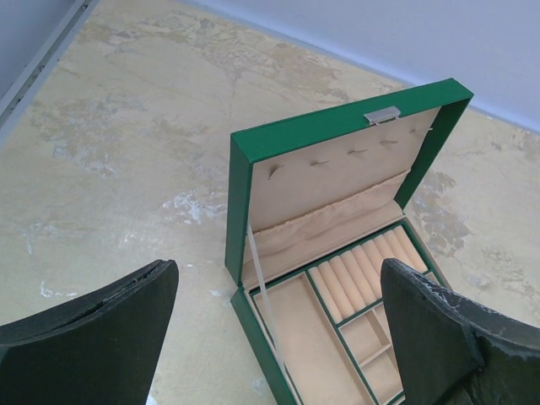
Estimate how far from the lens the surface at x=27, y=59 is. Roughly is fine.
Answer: ~51 cm
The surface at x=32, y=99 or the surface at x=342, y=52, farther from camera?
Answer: The surface at x=342, y=52
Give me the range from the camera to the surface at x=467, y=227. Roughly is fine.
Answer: ~53 cm
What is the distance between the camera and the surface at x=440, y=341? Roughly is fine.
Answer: ~9 cm
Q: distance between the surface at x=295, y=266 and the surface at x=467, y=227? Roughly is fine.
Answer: ~32 cm
